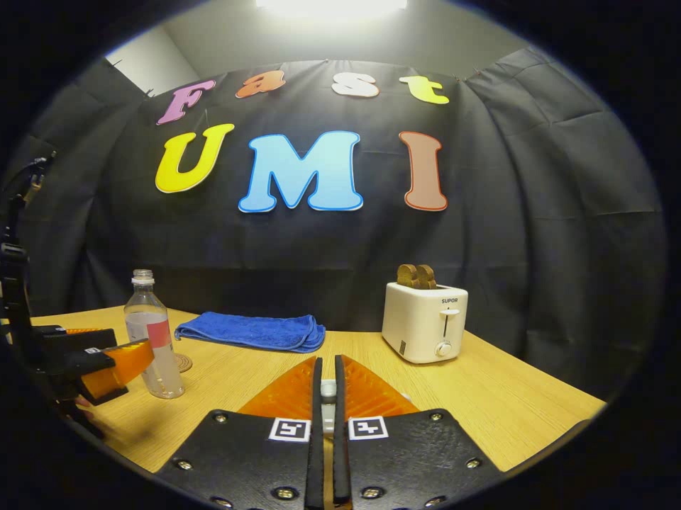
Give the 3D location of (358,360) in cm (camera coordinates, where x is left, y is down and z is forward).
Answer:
(-4.0, 24.2, 41.3)

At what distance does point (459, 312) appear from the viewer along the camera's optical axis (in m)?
0.367

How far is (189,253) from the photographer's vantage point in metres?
0.572

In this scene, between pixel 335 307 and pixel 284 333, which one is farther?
pixel 335 307

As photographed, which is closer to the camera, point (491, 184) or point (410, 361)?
point (410, 361)

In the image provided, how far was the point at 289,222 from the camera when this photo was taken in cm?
59.0

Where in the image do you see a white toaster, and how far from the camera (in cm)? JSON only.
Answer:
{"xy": [425, 321], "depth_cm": 37.0}

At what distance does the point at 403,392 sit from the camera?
282 millimetres

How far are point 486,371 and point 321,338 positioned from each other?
0.385m

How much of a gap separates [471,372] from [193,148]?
1043 mm

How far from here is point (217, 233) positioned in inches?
22.76

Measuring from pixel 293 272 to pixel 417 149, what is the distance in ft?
1.916

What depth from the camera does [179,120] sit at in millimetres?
576

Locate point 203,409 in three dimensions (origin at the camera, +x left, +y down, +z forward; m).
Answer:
(0.174, 0.230, 0.184)

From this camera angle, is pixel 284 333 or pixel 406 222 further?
pixel 406 222

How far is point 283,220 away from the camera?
589 millimetres

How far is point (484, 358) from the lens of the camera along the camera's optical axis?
14.42 inches

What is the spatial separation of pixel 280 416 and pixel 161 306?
0.241m
